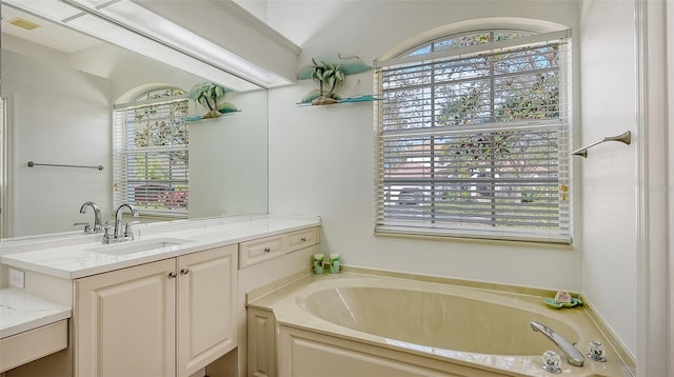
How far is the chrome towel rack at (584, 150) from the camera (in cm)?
120.6
